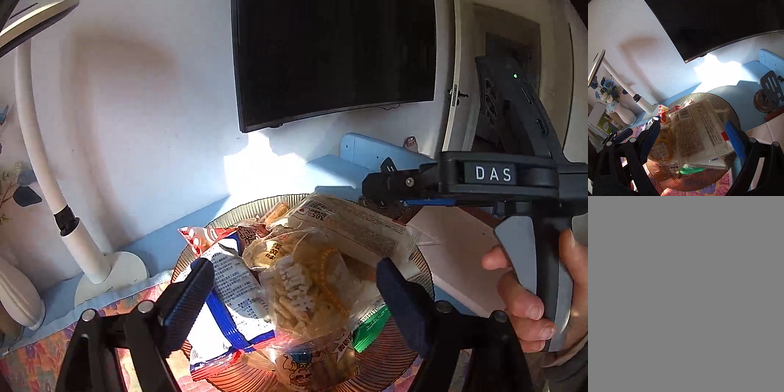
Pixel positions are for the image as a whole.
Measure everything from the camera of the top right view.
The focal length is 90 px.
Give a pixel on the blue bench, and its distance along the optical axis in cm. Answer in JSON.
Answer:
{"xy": [749, 72], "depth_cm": 33.0}

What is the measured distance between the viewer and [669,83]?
46.4cm

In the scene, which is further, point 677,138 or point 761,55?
point 761,55

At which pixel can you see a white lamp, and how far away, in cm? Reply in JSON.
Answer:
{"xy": [620, 80], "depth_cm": 35.2}

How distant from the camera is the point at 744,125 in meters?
0.213

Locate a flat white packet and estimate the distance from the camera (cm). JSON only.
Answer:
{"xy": [699, 128], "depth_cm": 15.4}

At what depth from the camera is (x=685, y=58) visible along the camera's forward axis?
278 millimetres

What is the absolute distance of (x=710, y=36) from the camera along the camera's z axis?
22.5 cm

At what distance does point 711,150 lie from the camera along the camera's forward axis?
0.123 meters

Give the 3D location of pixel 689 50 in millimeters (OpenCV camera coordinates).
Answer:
(8, -147, 260)

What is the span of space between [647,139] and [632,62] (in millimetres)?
428

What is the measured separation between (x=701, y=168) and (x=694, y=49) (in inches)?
11.98

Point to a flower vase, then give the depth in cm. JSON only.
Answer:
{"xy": [622, 114], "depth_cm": 49.0}

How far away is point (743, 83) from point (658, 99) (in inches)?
17.73

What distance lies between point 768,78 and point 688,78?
1.145ft

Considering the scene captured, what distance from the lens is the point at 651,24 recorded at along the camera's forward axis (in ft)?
0.883

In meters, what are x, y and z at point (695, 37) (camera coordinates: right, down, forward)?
(0.024, -0.178, 0.233)

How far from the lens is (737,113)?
0.251 meters

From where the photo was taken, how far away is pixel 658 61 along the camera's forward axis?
382 millimetres

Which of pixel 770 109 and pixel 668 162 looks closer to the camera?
pixel 668 162

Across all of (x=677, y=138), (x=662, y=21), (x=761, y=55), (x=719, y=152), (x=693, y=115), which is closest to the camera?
(x=719, y=152)
